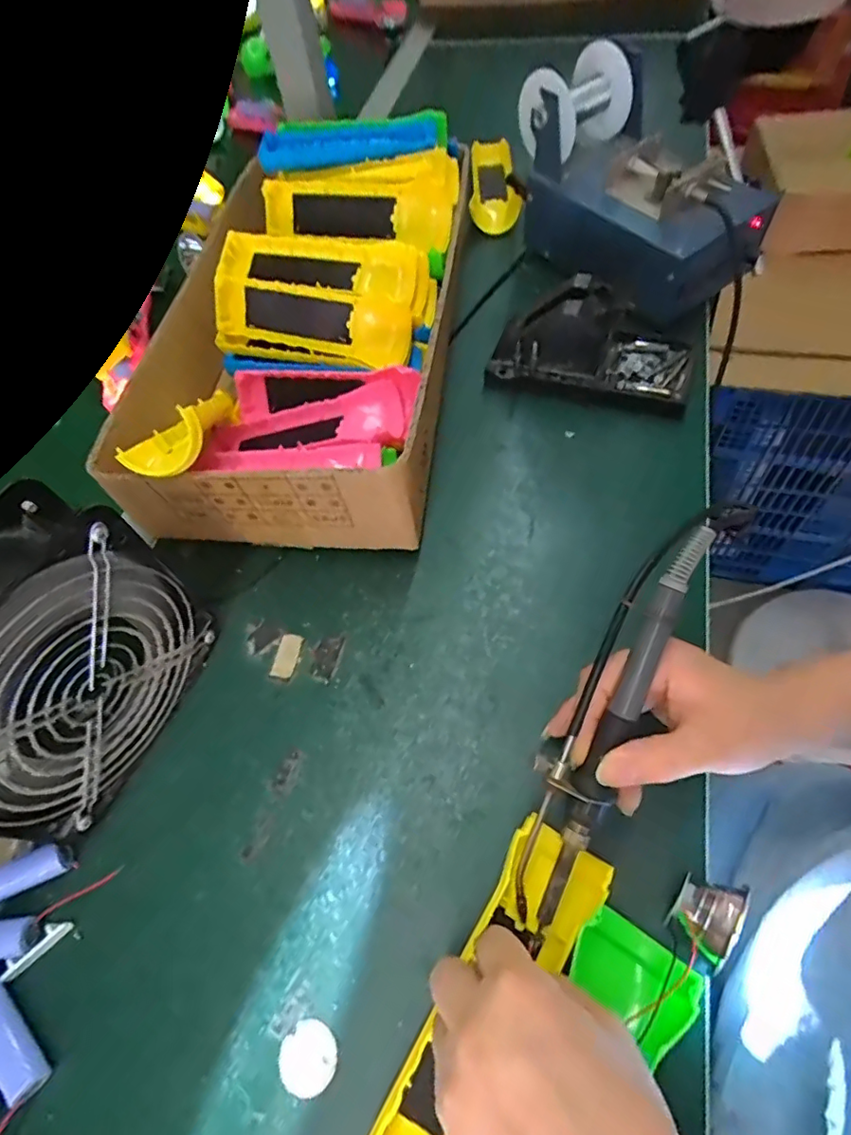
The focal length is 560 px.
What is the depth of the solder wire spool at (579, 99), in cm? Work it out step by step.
Opposite edges: (529, 156), (639, 55)
True size ≈ 12.6 cm
Size in the image = √((639 − 529)² + (156 − 55)²) = 149 px
Distance from the camera = focal length × true size / size in the image = 560 × 12.6 / 149 = 47.4 cm
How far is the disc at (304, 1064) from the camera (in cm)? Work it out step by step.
Opposite edges: (308, 1018), (308, 1100)
True size ≈ 3.9 cm
Size in the image = 1100 − 1018 = 82 px
Distance from the camera = focal length × true size / size in the image = 560 × 3.9 / 82 = 26.6 cm
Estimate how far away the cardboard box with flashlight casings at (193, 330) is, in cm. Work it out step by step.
Opposite edges: (254, 160), (254, 544)
True size ≈ 31.4 cm
Size in the image = 544 − 160 = 384 px
Distance from the camera = focal length × true size / size in the image = 560 × 31.4 / 384 = 45.8 cm
